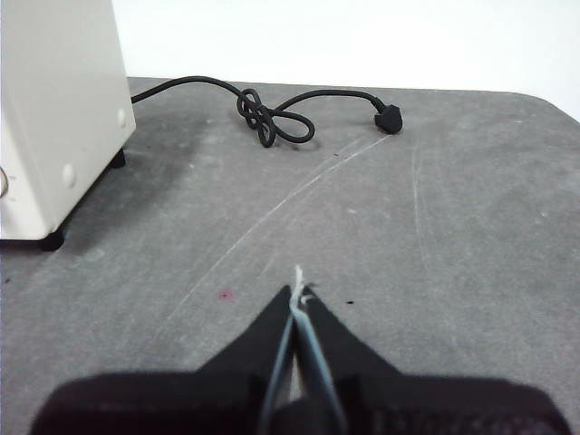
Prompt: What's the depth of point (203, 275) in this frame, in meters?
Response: 0.302

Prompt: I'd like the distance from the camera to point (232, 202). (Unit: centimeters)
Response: 39.3

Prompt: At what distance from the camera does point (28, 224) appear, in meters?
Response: 0.278

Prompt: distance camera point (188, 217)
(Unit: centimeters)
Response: 36.8

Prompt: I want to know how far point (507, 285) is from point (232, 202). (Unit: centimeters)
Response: 24.4

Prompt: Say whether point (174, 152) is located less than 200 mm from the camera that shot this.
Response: no

